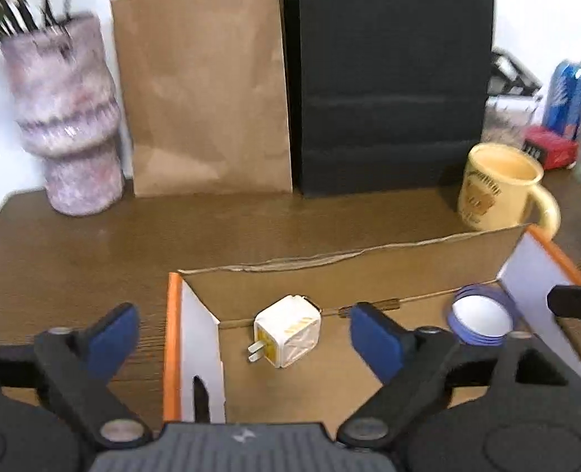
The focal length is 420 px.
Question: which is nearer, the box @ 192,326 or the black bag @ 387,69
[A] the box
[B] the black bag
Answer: A

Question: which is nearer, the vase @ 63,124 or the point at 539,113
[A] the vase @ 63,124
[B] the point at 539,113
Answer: A

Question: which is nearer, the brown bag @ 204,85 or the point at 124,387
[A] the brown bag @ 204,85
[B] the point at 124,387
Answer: B

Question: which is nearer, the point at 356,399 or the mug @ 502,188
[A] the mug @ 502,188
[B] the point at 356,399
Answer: B

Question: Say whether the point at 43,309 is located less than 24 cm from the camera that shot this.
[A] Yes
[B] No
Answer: B

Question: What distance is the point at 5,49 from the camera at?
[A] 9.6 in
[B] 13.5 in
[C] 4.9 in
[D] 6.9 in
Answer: B

